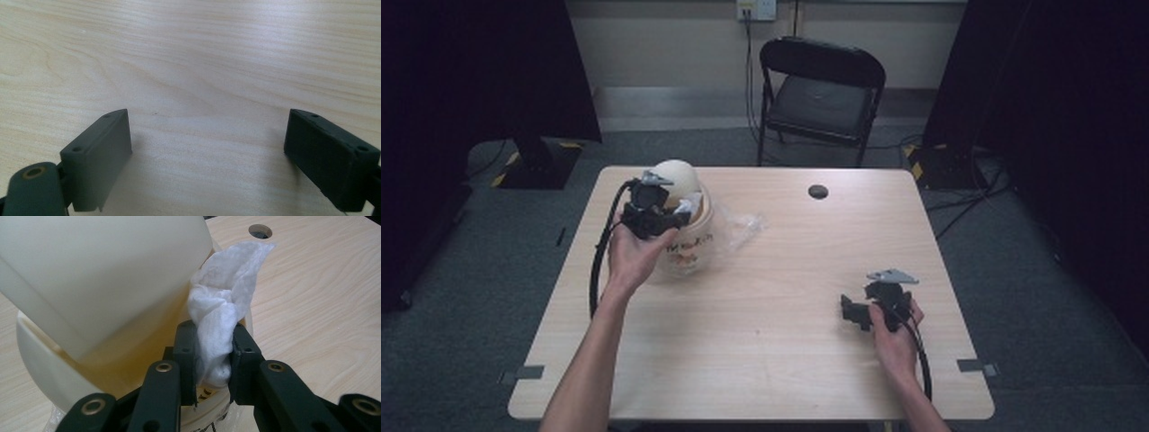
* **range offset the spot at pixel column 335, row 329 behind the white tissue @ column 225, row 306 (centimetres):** 20
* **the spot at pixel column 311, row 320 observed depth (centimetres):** 29
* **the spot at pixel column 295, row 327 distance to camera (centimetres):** 29
